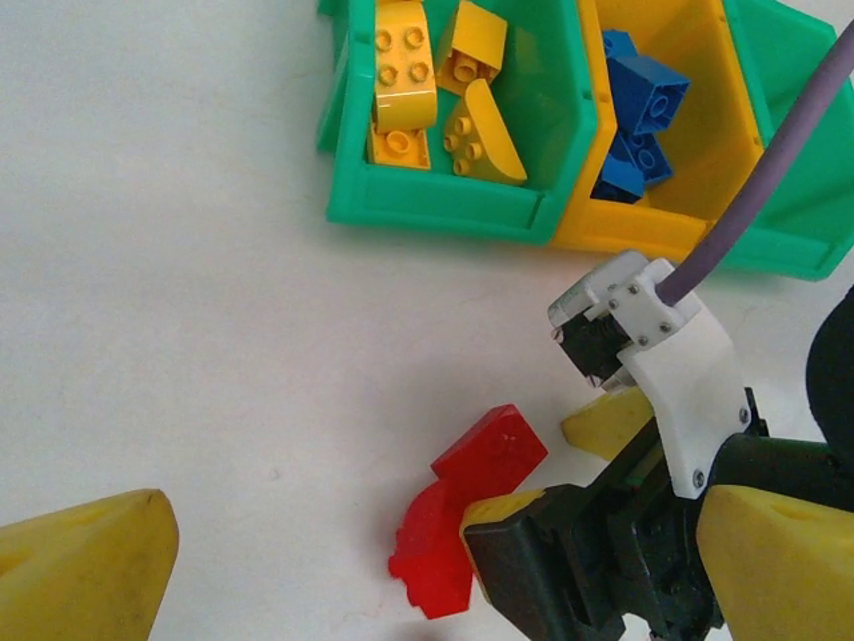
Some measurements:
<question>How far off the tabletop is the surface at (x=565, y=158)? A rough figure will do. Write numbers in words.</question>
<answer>sixty-four millimetres</answer>
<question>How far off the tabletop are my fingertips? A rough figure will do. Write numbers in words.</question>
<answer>one hundred fifty-one millimetres</answer>
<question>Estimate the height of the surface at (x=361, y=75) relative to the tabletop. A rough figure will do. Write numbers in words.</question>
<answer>seventy-seven millimetres</answer>
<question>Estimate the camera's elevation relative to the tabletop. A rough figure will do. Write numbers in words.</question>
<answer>two hundred forty-two millimetres</answer>
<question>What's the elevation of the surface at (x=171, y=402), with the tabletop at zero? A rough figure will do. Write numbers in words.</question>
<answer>zero millimetres</answer>
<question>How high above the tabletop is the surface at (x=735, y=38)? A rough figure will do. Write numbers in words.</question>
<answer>eighty millimetres</answer>
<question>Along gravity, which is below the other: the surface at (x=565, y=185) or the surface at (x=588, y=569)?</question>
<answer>the surface at (x=565, y=185)</answer>
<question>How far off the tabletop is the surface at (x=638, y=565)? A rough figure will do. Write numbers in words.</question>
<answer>one hundred seven millimetres</answer>
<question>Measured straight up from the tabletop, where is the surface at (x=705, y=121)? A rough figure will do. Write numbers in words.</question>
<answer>fifty-six millimetres</answer>
